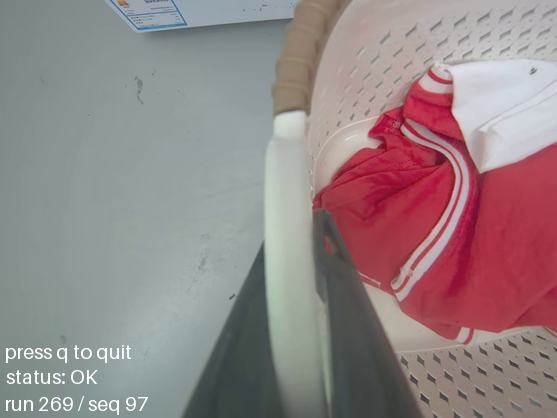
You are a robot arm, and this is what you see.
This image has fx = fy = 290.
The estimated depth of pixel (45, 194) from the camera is forty-eight centimetres.
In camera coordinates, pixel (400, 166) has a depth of twenty-three centimetres.
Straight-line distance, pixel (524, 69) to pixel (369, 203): sixteen centimetres.
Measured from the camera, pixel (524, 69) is nineteen centimetres away.
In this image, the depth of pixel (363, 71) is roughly nineteen centimetres.
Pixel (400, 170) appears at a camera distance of twenty-three centimetres.
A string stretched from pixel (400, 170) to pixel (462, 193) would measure five centimetres.
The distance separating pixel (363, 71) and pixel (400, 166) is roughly nine centimetres.
